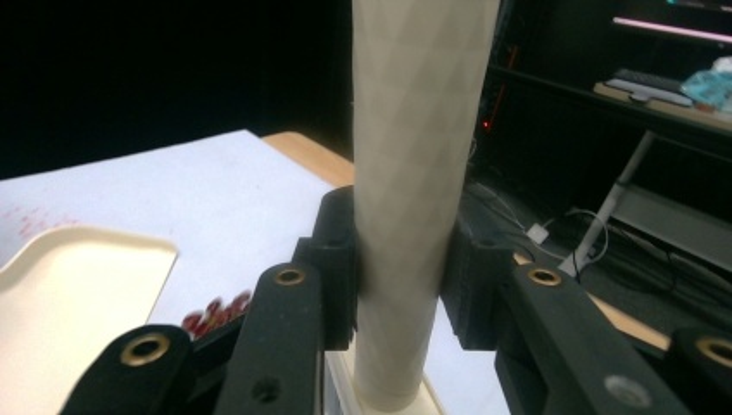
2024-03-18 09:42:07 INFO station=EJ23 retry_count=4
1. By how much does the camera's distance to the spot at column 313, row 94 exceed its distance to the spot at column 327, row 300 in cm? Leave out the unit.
143.7
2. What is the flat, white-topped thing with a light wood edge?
A table
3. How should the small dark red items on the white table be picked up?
Pick them up gently a few at a time, so they don't scatter or get crushed.
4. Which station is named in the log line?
The station in the log line is EJ23.
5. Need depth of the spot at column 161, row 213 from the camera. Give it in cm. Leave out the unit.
41.2
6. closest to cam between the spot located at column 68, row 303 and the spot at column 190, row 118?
spot located at column 68, row 303
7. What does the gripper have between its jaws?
It is holding a pale, cream-coloured upright cylinder with a triangle pattern on its surface.
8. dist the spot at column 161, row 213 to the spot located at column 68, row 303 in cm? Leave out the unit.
13.4
